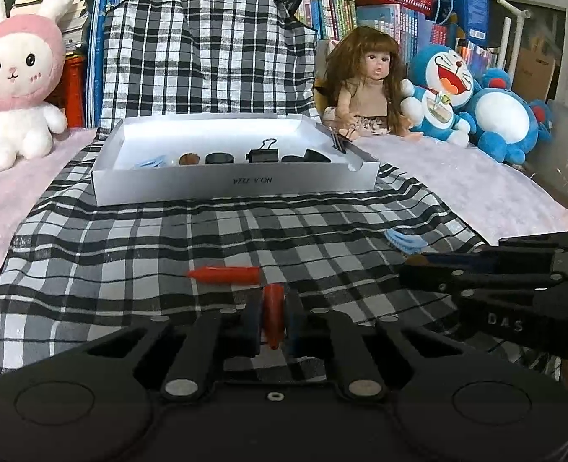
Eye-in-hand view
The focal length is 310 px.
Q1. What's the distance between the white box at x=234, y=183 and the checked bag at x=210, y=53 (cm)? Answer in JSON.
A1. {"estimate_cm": 34.0}

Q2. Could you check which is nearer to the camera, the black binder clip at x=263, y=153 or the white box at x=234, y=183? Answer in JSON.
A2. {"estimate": "white box"}

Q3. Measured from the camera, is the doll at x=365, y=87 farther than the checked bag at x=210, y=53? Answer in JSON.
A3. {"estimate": true}

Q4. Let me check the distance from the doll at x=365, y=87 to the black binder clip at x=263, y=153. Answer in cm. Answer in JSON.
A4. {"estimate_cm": 34.3}

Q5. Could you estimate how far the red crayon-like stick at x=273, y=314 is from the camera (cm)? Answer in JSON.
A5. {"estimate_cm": 12.4}

